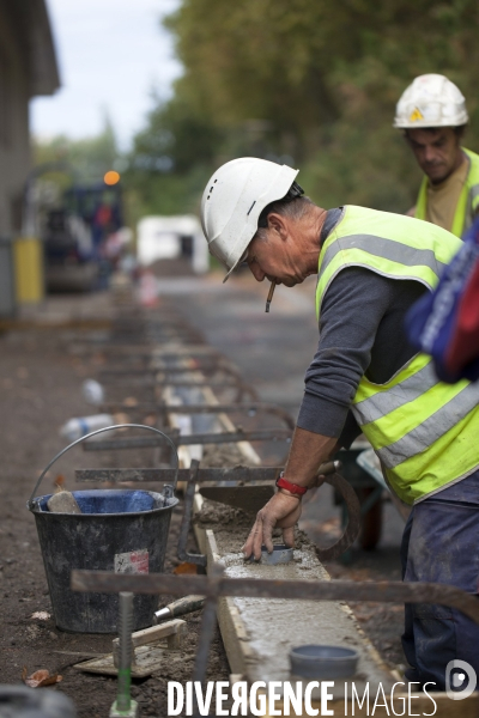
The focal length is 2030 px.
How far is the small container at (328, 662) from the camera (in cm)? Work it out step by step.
Edges: (288, 659), (358, 659)
True size ≈ 20.5 cm
Size in the image = 358 - 288 = 70 px
Depth = focal length * true size / size in the image = 2030 * 20.5 / 70 = 594.5 cm
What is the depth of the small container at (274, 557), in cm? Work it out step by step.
Edges: (260, 555), (293, 555)
True size ≈ 13.0 cm
Size in the image = 293 - 260 = 33 px
Depth = focal length * true size / size in the image = 2030 * 13.0 / 33 = 799.7 cm
